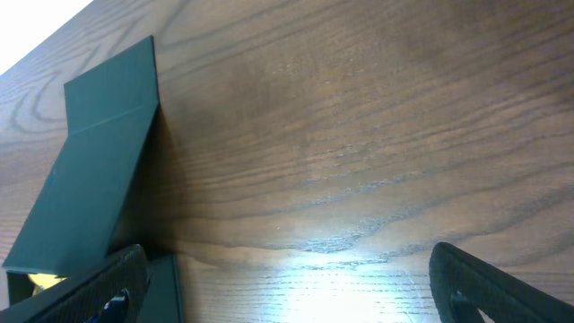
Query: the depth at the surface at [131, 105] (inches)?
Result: It's about 13.4 inches away.
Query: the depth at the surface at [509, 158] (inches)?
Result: It's about 6.6 inches away.
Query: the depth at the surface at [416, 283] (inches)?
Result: It's about 7.6 inches away.
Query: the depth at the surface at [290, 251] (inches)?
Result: It's about 9.5 inches away.
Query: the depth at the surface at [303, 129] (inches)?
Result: It's about 9.2 inches away.
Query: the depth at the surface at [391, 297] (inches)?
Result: It's about 8.0 inches away.
